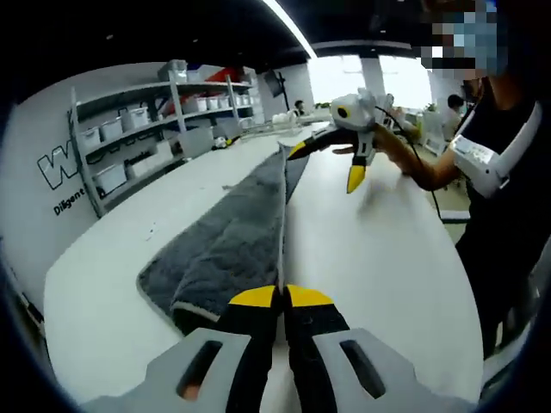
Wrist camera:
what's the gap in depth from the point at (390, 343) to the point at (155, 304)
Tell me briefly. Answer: It's 0.068 metres deeper.
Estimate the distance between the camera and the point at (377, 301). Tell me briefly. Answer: Estimated at 0.148 metres.
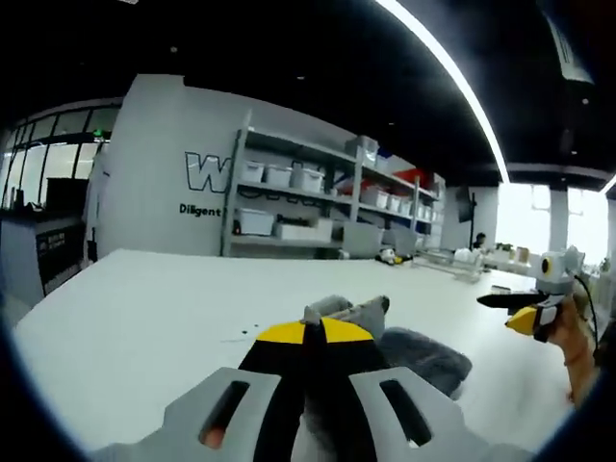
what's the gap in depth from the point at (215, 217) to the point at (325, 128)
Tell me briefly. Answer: It's 0.759 metres deeper.
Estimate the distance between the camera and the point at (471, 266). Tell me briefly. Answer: Estimated at 0.799 metres.
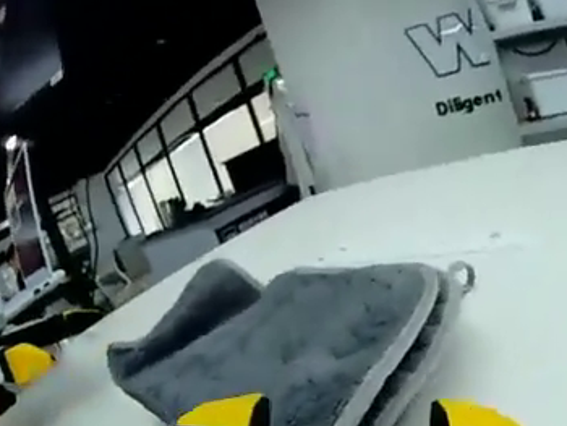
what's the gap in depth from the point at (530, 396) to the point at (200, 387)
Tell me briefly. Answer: It's 0.070 metres deeper.
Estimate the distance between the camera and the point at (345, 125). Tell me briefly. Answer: Estimated at 2.743 metres.
